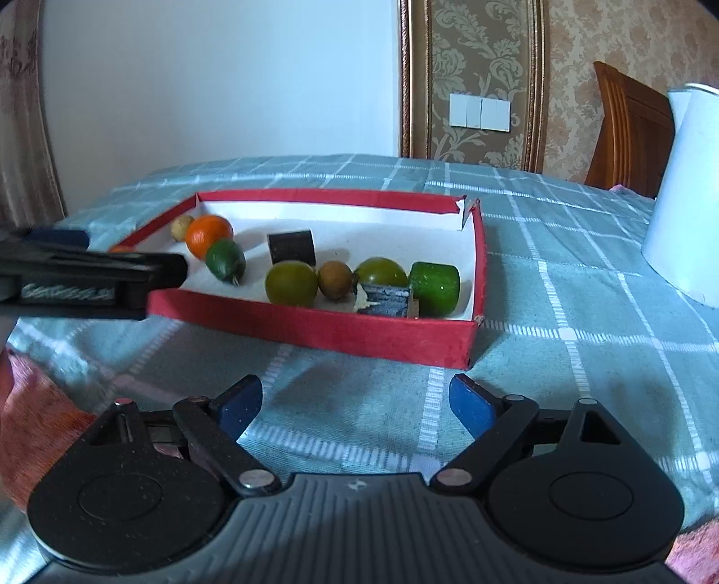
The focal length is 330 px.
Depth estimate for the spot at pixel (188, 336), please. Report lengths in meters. 0.205 meters
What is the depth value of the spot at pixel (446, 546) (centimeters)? 3.9 centimeters
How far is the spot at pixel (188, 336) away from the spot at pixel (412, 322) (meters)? 0.146 meters
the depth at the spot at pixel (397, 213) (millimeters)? 324 millimeters
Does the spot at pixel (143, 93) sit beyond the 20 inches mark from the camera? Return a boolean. true
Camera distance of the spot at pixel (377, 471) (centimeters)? 13.2 centimeters
